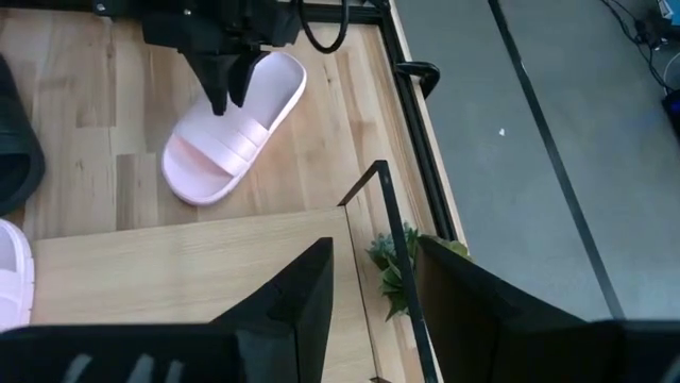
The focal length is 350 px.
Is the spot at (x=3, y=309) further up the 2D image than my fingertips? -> no
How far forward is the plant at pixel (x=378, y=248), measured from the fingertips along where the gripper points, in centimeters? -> 27.8 cm
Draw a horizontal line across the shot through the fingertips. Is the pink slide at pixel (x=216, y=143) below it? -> no
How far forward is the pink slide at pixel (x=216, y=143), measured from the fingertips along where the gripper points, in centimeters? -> 30.8 cm
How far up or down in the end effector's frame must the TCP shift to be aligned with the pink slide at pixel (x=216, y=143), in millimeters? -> 33 mm down
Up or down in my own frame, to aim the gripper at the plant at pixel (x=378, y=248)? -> down
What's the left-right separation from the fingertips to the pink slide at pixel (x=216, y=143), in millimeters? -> 167 mm left
